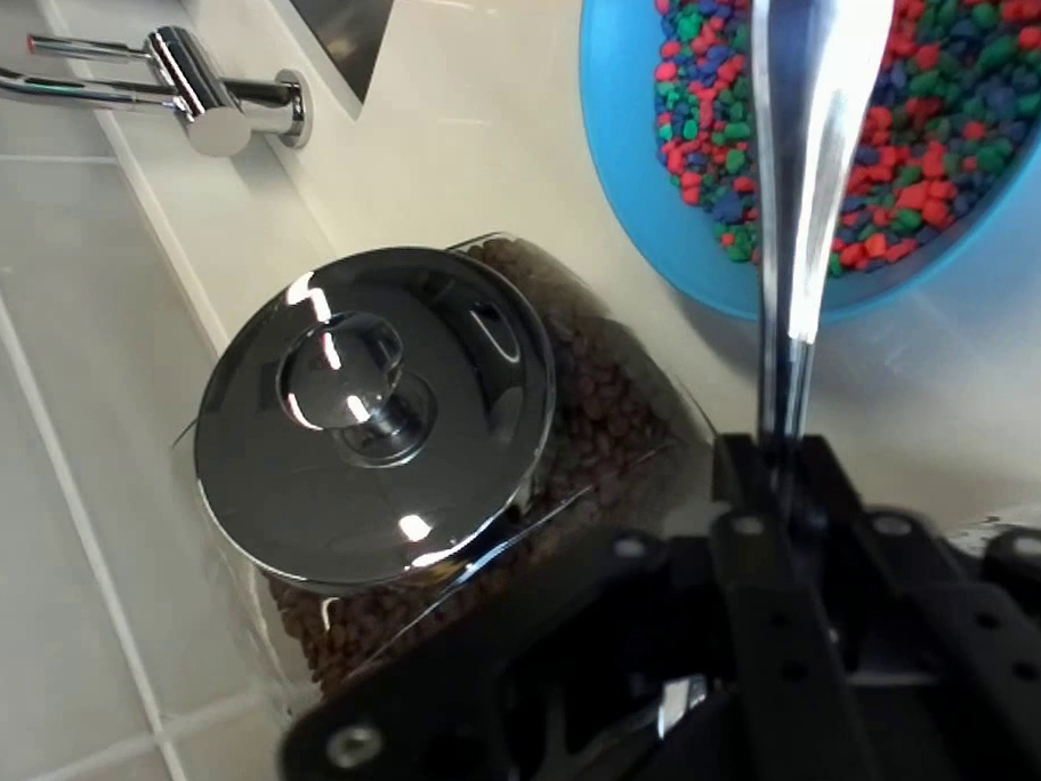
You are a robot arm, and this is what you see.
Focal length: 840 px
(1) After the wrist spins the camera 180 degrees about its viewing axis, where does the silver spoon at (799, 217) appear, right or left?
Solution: left
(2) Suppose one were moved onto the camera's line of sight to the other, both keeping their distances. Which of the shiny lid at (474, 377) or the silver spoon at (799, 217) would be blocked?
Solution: the shiny lid
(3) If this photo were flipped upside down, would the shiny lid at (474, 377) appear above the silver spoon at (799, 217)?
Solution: yes
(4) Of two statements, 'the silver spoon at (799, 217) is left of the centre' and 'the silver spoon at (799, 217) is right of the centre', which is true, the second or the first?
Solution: the second
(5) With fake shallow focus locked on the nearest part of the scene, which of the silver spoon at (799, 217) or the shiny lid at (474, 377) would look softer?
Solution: the shiny lid
